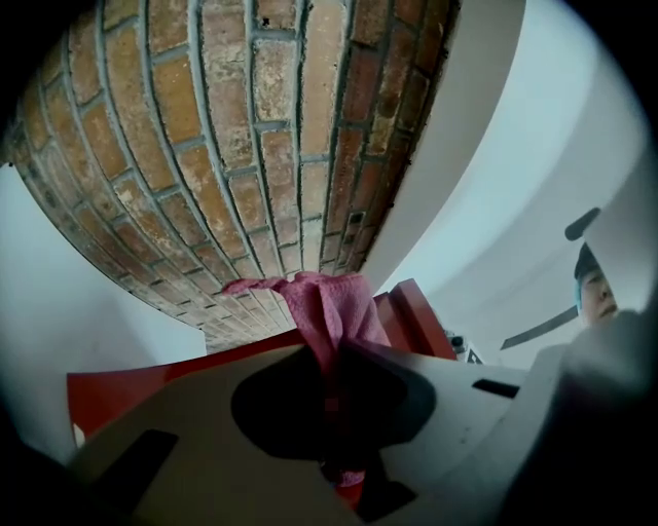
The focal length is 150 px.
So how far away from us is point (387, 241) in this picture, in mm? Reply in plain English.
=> The distance between the lens and point (387, 241) is 375 millimetres.
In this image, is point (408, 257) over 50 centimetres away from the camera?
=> No.
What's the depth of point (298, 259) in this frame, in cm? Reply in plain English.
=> In this image, the depth of point (298, 259) is roughly 43.1 centimetres.
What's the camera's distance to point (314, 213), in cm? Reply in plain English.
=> From where the picture was taken, point (314, 213) is about 32.0 centimetres away.
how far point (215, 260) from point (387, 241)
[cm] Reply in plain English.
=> distance from point (215, 260) to point (387, 241) is roughly 41.3 centimetres
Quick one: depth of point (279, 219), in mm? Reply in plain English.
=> Relative to the camera, point (279, 219) sits at a depth of 299 millimetres.
